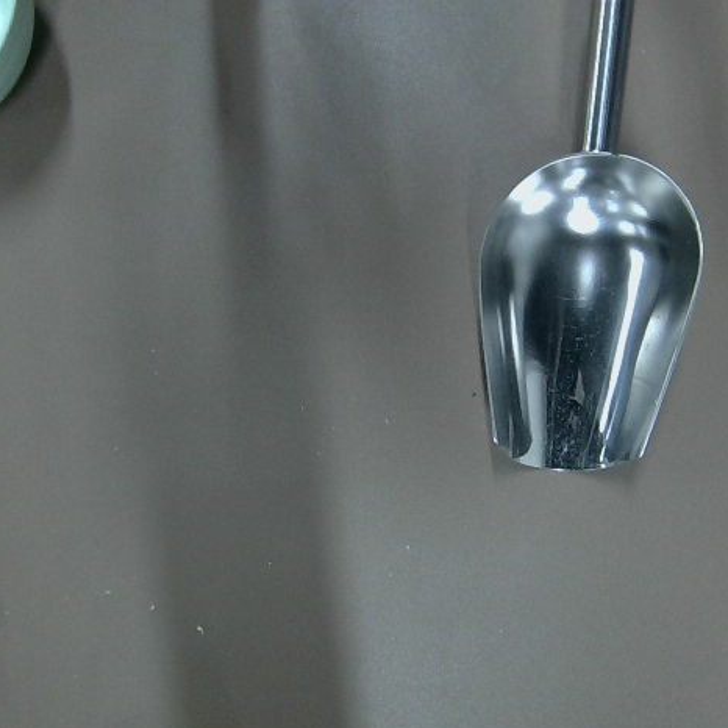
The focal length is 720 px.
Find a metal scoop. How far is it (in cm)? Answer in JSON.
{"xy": [594, 246], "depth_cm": 32.2}
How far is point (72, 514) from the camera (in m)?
0.370
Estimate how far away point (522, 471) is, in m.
0.356
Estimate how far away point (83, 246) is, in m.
0.373
